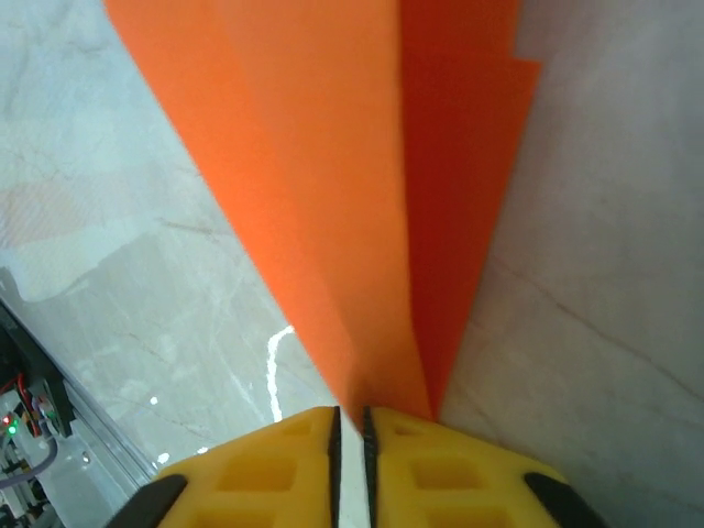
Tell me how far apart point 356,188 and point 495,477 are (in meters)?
0.049

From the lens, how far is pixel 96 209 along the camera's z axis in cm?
15.7

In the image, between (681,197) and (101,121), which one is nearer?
(681,197)

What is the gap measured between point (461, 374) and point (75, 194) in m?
0.161

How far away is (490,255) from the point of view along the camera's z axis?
63 mm

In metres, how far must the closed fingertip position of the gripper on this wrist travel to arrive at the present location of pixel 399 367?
0.023

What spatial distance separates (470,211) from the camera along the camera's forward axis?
6.1 cm

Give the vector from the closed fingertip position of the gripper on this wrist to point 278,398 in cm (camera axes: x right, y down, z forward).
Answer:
(-2.0, 0.1, 2.4)

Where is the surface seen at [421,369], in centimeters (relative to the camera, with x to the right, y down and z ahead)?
(1.3, 1.8, 7.6)

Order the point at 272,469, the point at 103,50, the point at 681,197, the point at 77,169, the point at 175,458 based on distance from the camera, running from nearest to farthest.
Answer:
1. the point at 681,197
2. the point at 272,469
3. the point at 103,50
4. the point at 77,169
5. the point at 175,458

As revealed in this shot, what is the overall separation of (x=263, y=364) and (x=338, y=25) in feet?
0.277

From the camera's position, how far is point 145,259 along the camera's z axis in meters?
0.142

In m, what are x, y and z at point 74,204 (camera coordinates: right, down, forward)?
(-0.108, -0.024, 0.170)

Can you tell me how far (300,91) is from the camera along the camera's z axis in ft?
0.232

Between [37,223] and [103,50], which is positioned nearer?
[103,50]

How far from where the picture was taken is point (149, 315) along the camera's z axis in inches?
6.23

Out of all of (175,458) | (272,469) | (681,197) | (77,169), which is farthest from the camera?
(175,458)

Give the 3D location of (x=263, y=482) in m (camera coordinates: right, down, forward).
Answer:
(-0.014, 0.037, 0.073)

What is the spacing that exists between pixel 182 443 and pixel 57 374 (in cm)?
19.7

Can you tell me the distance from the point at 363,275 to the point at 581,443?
42mm

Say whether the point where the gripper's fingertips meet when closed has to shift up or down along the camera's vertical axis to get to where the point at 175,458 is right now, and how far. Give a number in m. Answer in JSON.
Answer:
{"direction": "down", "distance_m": 0.054}

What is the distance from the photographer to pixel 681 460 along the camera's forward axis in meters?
0.055

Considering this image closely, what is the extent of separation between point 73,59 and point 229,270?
0.083 m

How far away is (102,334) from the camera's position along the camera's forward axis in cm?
20.8

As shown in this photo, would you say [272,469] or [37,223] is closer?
[272,469]

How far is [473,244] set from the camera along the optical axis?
0.062 meters

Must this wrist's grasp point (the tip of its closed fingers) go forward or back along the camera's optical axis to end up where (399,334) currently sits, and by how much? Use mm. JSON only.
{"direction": "back", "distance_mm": 17}
